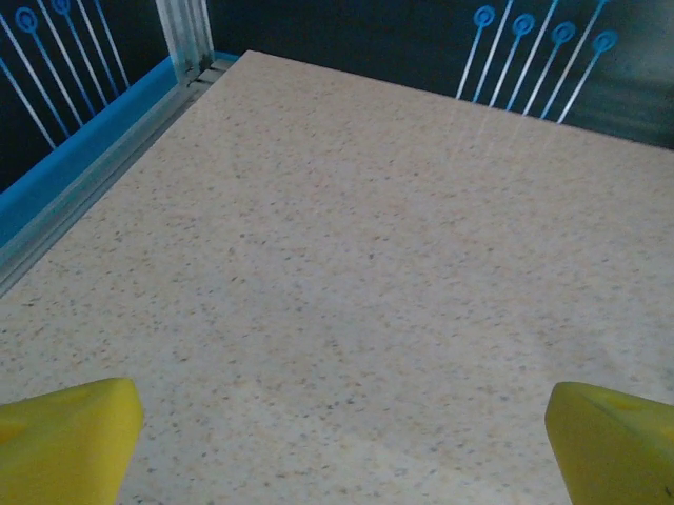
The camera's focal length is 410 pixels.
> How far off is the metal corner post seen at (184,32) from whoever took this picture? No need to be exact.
475 mm
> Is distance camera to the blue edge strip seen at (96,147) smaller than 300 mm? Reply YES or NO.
NO
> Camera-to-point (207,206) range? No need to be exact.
331 mm
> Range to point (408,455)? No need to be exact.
226 mm
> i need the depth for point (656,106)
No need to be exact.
399 mm
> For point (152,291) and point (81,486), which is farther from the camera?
Point (152,291)
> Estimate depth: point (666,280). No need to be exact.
314 mm
